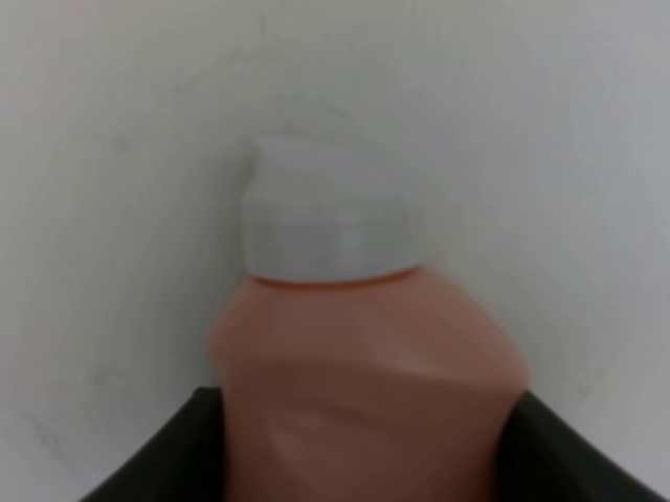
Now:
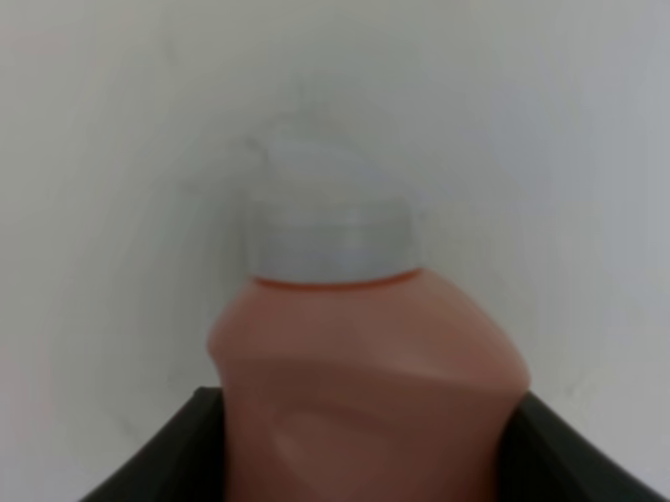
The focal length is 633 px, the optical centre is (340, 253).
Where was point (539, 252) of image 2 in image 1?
[547, 222]
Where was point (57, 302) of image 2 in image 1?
out of view
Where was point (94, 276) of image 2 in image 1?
[9, 249]
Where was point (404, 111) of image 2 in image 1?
[386, 46]
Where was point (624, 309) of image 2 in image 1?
[646, 290]
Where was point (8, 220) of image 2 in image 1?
out of view
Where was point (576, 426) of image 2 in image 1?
[585, 427]
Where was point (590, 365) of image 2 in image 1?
[604, 356]
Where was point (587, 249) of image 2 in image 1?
[605, 218]
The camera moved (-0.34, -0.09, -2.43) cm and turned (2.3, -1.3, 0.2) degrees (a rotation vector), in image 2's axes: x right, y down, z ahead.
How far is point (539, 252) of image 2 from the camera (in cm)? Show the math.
In image 1: (547, 222)
Lens distortion: small
Without the rotation = (547, 222) rotated by (-2.3, 1.3, -0.2) degrees = (563, 247)
Disparity in x = 563 - 539 = 24 px
Pixels from centre = 563 - 340 = 223 px
Depth = (focal length * move right - pixels from centre * move ahead) / disparity = (633 * (-0.34) - 223 * (-2.43)) / 24 = (-215.22 - (-541.89)) / 24 = 326.67 / 24 = 13.6 cm
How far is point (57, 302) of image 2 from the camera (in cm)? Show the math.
In image 1: out of view, so can't triangulate
Depth ~ 15.0 cm
